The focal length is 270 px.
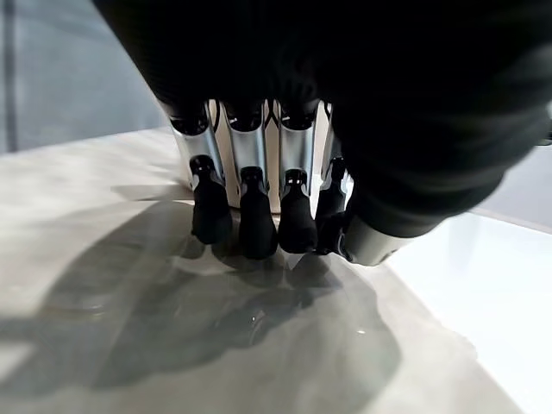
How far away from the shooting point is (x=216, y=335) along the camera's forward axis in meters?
0.085

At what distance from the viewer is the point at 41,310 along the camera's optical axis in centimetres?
7.4

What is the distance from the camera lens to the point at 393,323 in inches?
4.27

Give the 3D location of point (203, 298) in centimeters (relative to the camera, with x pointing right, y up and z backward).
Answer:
(-2.7, -2.6, -9.2)

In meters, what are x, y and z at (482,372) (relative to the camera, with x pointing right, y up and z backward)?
(0.063, -0.047, -0.085)

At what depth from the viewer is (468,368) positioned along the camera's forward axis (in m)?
0.085

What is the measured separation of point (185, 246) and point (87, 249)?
3.6cm

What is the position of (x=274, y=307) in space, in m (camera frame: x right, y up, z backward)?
(-0.003, -0.031, -0.099)

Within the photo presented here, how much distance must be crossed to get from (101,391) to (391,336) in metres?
0.093

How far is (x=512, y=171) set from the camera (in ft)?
1.551

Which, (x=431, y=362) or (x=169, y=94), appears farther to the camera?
(x=431, y=362)

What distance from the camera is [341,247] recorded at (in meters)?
0.102

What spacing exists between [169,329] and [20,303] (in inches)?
1.62

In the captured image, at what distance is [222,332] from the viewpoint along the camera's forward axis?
0.283ft

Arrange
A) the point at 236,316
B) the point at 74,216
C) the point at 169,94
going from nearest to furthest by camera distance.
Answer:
the point at 169,94, the point at 236,316, the point at 74,216

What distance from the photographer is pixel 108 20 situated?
0.068 metres

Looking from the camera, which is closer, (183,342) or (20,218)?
(183,342)

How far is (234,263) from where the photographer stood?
0.111m

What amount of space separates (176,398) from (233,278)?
41 mm

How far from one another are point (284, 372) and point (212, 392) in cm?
2.2

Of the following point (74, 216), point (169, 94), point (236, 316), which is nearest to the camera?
point (169, 94)

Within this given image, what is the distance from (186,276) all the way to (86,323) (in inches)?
1.24

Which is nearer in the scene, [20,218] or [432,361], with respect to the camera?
[432,361]
